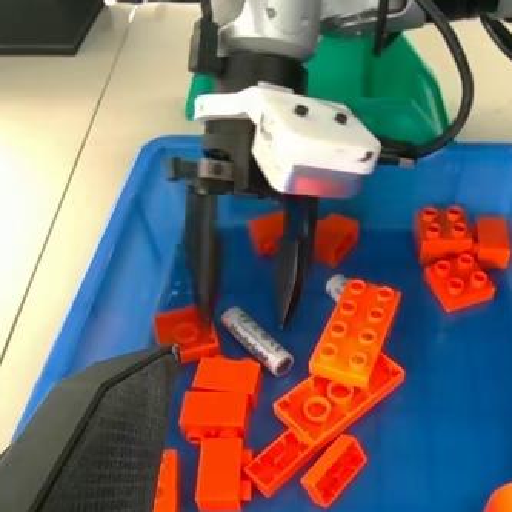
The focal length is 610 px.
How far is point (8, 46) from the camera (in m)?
0.54
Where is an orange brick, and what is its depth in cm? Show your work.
Pixel: (348, 349)
Endpoints: (330, 323), (383, 342)
Span in the image = sqrt((383 - 330)**2 + (342 - 323)**2) = 56 px
Physical span ~ 2.8 cm
Distance from the camera = focal length * physical span / span in the image = 610 * 2.8 / 56 = 30.5 cm
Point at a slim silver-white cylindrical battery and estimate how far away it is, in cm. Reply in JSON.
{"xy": [259, 342], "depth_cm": 30.5}
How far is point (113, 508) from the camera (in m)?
0.07
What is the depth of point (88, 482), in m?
0.07
